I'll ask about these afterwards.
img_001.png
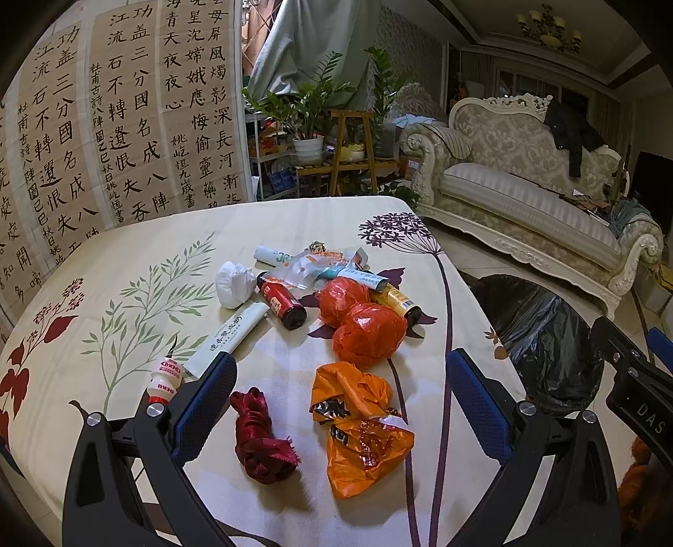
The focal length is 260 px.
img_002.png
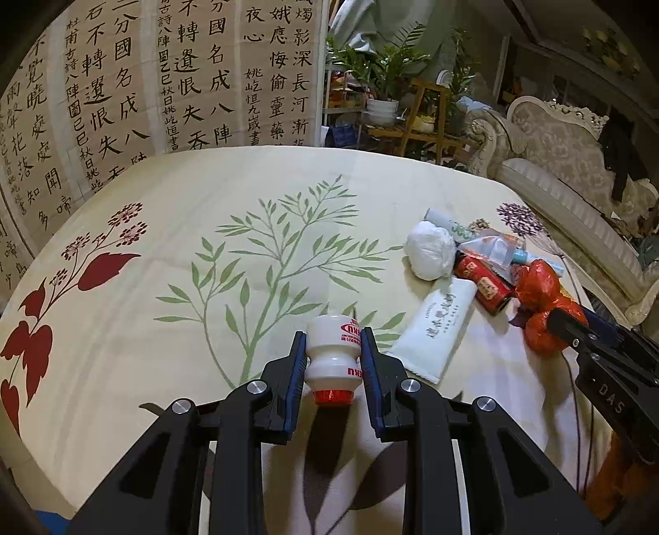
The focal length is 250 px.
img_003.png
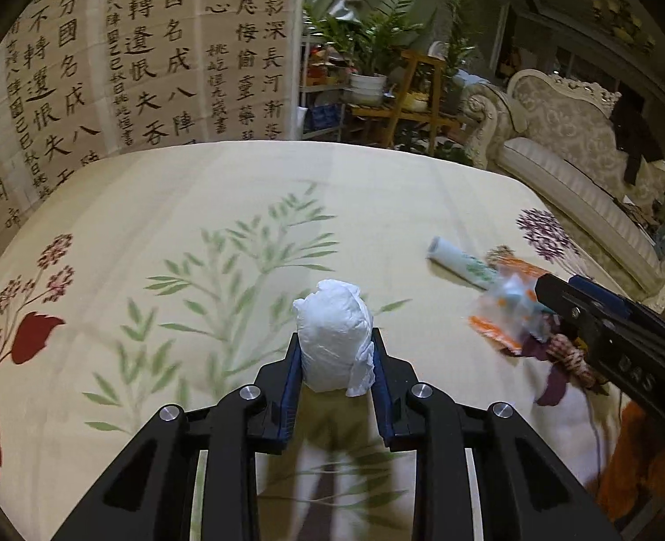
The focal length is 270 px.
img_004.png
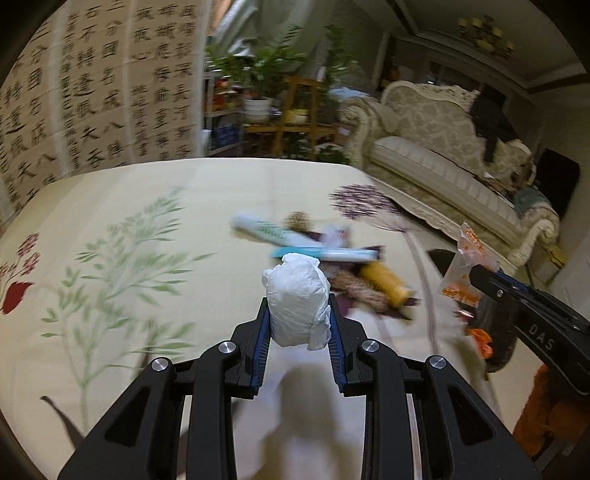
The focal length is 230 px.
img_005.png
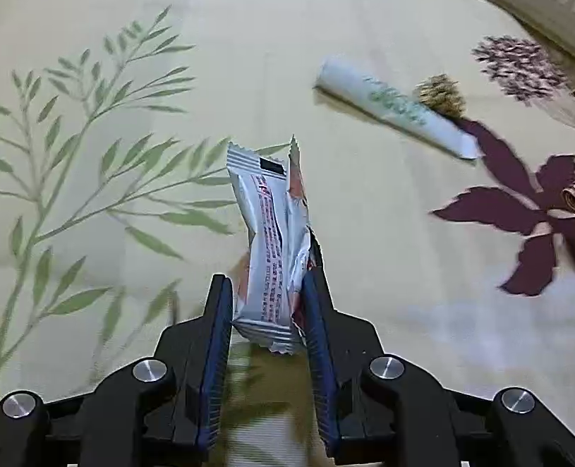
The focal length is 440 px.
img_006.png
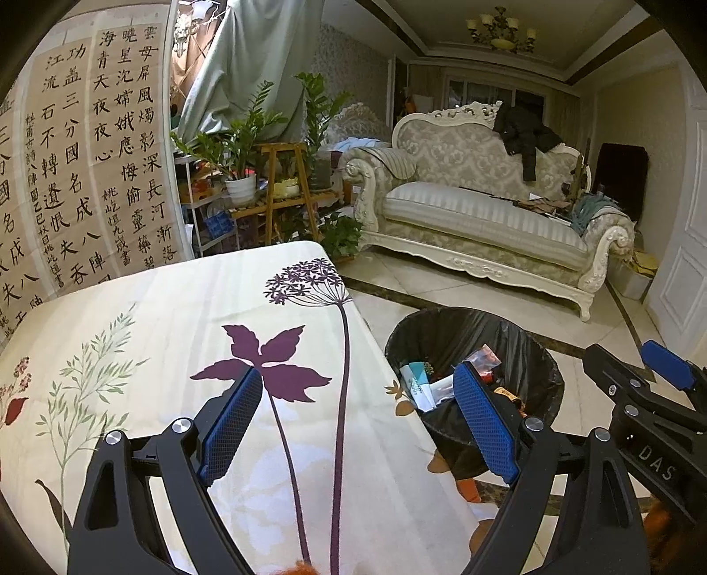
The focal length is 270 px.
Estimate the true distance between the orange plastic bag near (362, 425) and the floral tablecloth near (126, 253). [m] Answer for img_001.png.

0.459 metres

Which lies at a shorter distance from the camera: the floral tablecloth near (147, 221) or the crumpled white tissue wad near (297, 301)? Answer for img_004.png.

the crumpled white tissue wad

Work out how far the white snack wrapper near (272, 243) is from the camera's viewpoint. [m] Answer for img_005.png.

0.127 metres

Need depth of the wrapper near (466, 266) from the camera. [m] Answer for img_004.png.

0.153 metres

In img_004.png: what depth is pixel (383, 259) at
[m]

0.244 metres

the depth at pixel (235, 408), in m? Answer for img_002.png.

0.065 metres

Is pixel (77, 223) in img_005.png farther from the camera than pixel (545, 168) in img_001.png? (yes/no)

no

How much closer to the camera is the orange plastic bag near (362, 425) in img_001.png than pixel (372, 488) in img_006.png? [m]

0.032 metres

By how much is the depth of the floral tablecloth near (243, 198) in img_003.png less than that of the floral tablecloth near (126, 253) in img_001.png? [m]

0.101 metres

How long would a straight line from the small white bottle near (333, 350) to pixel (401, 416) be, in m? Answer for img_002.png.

0.044 metres

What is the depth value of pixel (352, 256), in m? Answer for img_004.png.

0.201 metres

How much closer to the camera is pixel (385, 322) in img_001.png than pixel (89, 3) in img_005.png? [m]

0.082 metres

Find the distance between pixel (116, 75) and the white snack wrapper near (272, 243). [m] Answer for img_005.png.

0.148 metres

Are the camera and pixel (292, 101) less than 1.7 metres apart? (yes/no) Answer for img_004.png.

yes

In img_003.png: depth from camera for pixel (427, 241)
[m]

0.214 metres

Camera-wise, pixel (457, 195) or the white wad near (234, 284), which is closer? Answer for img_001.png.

the white wad near (234, 284)

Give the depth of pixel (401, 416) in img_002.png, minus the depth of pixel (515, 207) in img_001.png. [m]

-1.094 metres

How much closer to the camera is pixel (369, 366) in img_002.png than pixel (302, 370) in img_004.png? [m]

0.054 metres

